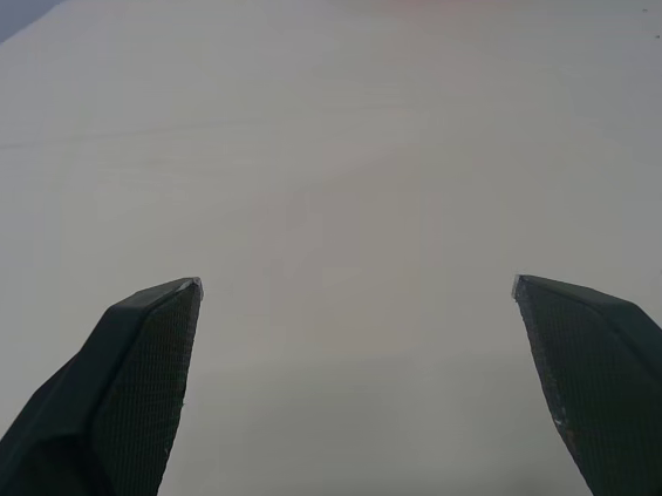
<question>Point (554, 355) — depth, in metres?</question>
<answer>0.087 metres</answer>
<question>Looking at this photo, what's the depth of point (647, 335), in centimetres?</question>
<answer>6.9 centimetres</answer>
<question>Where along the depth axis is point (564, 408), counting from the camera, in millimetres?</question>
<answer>83 millimetres</answer>
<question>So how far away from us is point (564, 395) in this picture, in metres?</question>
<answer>0.083 metres</answer>
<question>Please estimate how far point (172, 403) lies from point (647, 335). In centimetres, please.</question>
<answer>7.8 centimetres</answer>
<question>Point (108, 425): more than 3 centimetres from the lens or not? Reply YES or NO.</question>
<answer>YES</answer>
